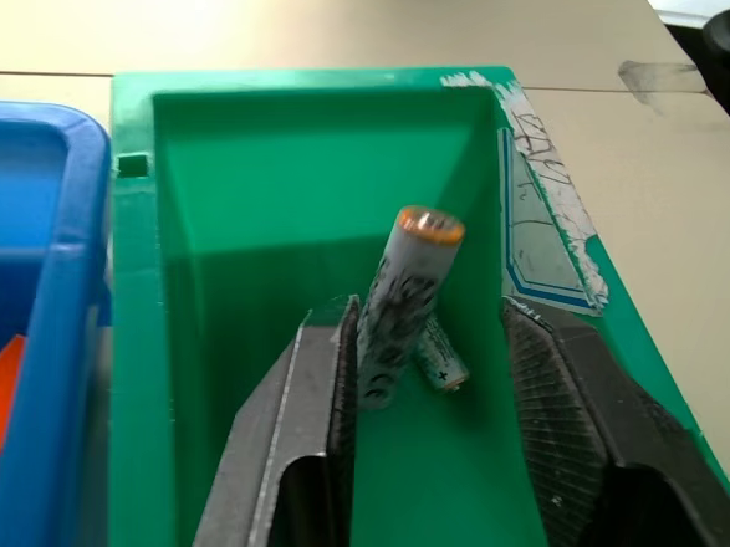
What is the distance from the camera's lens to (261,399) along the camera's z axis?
65 millimetres

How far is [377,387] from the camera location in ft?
0.552

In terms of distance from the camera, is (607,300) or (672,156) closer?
(607,300)

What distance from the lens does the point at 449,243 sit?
0.449 feet

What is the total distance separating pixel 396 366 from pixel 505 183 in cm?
7.3

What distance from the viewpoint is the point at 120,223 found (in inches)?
4.74

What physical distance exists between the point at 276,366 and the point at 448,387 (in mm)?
135

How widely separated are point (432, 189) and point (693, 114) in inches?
11.37

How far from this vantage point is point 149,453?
0.314ft

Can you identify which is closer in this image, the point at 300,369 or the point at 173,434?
the point at 300,369

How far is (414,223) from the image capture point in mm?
137

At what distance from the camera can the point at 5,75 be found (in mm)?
253

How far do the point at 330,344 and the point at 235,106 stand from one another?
0.105m

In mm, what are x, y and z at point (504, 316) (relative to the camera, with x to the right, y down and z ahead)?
(26, 8, 91)

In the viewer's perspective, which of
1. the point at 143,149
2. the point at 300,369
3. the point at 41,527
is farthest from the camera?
the point at 143,149

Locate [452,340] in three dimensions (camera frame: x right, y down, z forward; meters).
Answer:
(0.037, 0.028, 0.210)

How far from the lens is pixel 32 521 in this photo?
3.77 inches
